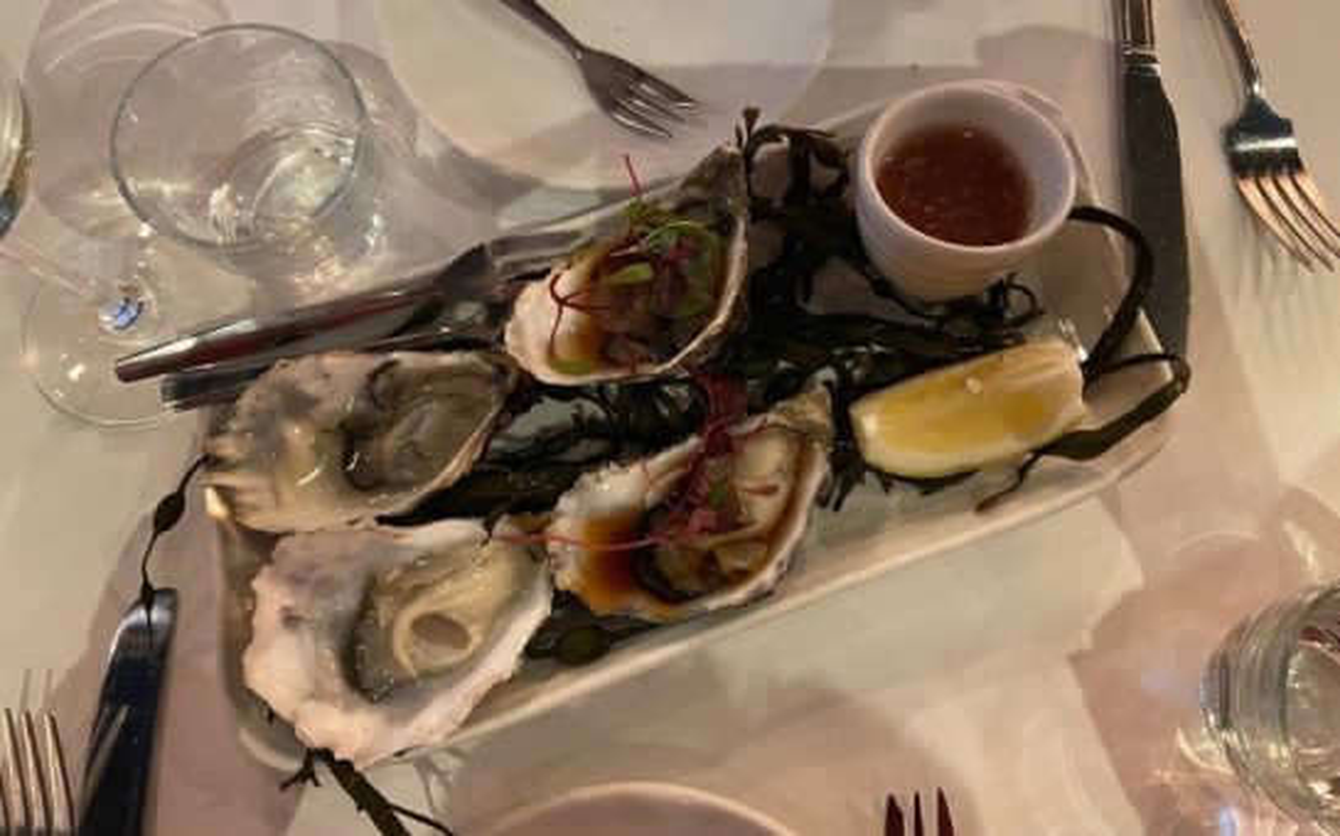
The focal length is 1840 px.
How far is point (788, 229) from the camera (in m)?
0.532
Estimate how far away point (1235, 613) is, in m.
0.537
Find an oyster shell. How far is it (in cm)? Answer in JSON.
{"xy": [352, 436], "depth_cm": 53.0}
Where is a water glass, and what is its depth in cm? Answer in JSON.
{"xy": [252, 153], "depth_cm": 57.0}
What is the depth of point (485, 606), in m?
0.513
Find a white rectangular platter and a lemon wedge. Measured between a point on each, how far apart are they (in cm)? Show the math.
White rectangular platter: pixel (837, 537), depth: about 52.8 cm
Lemon wedge: pixel (972, 411), depth: about 51.0 cm
Gap in the image plane: about 5.1 cm
Depth gap = 52.8 - 51.0 = 1.8 cm
Distance = sqrt(gap in the image plane^2 + depth gap^2) = sqrt(5.1^2 + 1.8^2) = 5.4 cm
